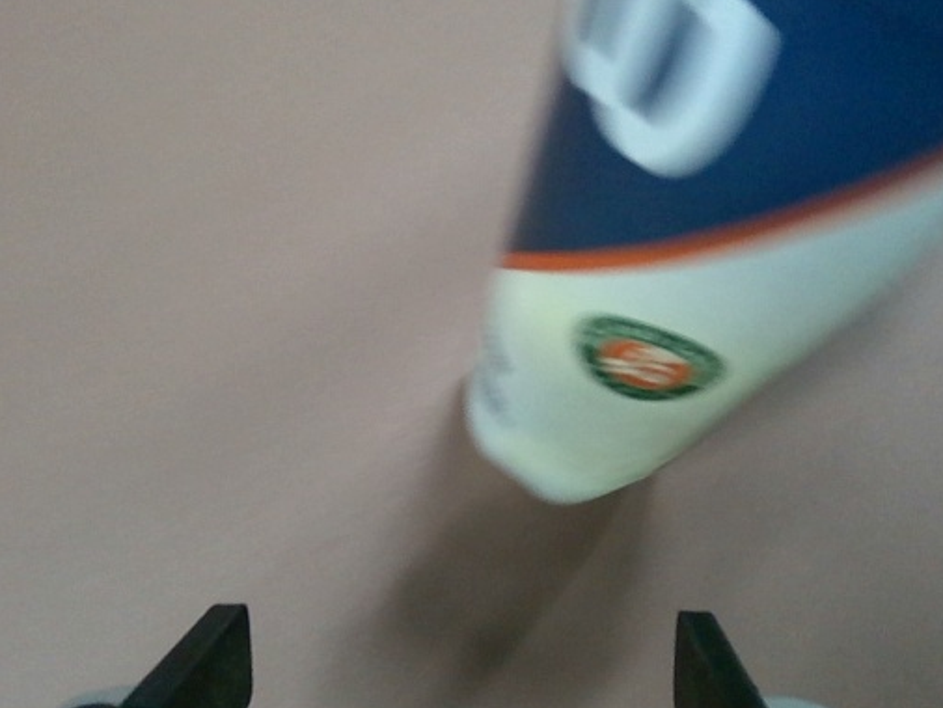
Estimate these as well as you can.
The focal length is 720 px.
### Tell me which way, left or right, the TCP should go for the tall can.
Right

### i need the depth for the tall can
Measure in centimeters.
Roughly 9.2cm

